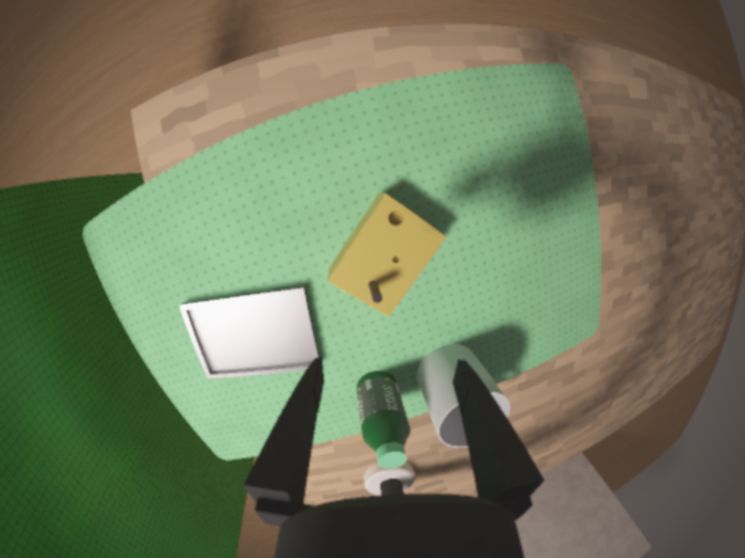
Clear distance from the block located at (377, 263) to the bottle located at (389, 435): 98 millimetres
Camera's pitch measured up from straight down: 20°
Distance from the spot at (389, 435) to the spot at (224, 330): 225 millimetres
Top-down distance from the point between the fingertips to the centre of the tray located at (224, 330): 156 millimetres
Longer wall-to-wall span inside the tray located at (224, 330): 144 millimetres
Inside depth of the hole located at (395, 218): 14 millimetres
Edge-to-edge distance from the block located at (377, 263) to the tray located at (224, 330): 32 millimetres
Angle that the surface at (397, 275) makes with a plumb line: 90°
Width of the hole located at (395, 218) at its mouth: 15 millimetres
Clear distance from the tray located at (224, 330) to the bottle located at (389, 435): 57 millimetres
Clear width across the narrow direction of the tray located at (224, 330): 94 millimetres
